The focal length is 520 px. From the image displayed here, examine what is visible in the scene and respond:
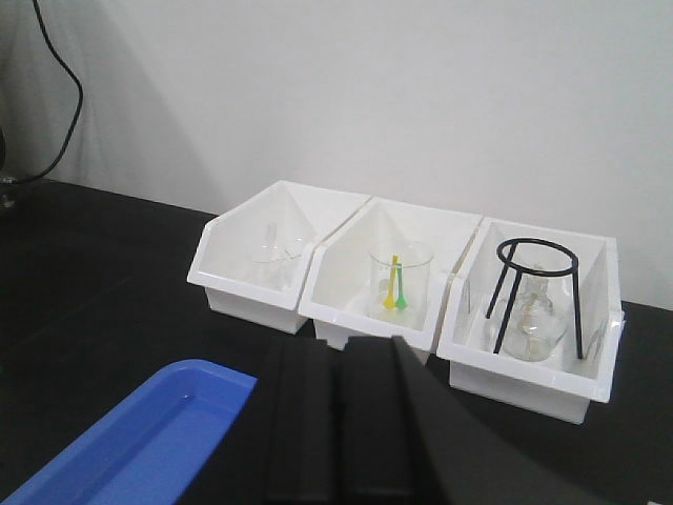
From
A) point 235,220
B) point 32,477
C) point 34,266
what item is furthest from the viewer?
point 34,266

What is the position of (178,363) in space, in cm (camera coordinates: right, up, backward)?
(-16.3, -13.2, -54.3)

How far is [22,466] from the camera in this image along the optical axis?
0.466 meters

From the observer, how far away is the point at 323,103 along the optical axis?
797 millimetres

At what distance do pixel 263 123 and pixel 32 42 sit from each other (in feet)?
1.730

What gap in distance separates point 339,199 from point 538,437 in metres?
0.416

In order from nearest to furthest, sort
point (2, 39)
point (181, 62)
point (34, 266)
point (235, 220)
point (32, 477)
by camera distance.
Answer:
point (32, 477)
point (235, 220)
point (34, 266)
point (181, 62)
point (2, 39)

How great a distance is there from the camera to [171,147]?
963mm

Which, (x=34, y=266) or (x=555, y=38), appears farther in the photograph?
(x=34, y=266)

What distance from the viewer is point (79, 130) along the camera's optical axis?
3.450ft

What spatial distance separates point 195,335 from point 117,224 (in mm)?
389

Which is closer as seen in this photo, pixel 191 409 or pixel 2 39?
pixel 191 409

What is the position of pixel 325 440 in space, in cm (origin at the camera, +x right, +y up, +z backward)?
(-0.2, -3.2, -8.2)

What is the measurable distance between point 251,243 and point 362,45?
32.1 cm

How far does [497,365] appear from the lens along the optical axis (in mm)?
497

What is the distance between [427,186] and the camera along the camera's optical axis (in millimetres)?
776

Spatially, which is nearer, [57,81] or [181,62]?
[181,62]

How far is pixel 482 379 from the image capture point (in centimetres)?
52.9

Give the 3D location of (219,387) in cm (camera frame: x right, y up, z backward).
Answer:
(-11.7, -15.3, -52.5)

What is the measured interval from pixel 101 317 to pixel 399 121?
1.595 feet

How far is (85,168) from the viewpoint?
1088mm

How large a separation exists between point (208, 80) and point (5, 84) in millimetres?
523

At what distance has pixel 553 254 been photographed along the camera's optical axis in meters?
0.589
